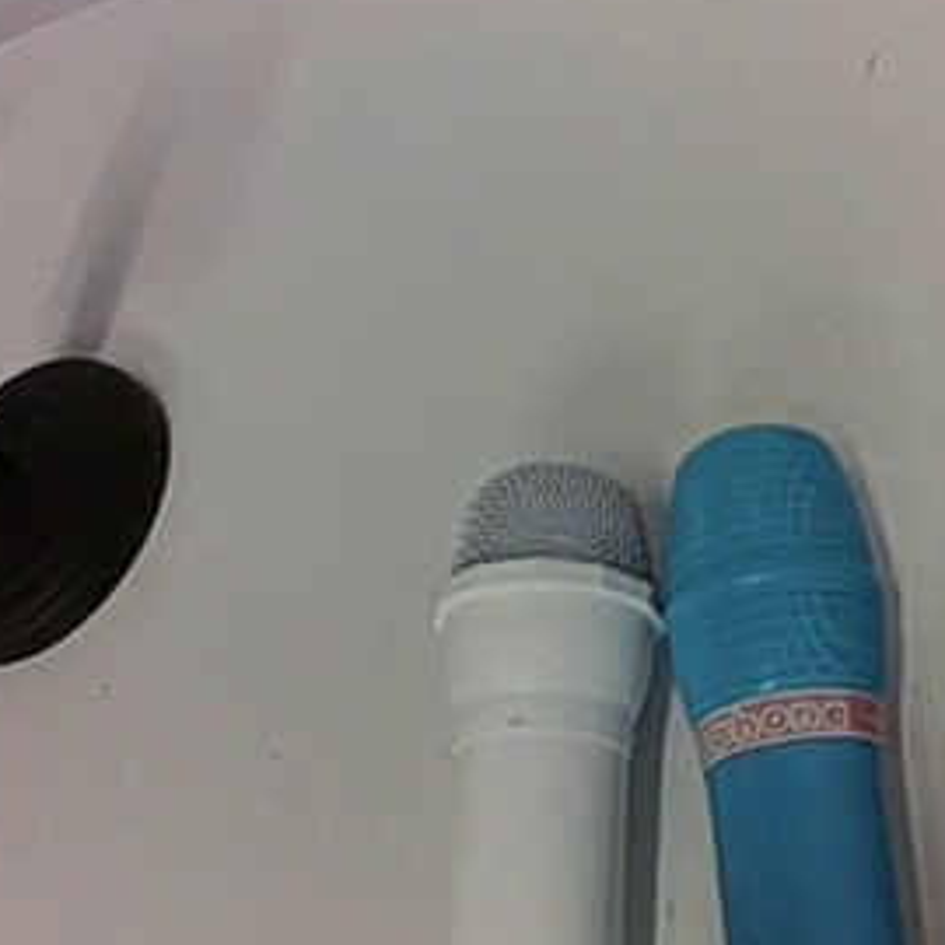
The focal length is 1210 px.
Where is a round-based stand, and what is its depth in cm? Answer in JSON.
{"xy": [1, 575], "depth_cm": 33.1}
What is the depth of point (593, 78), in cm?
40.0
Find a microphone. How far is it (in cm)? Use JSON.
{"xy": [771, 582], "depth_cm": 22.9}
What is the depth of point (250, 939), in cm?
26.4
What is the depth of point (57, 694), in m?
0.32
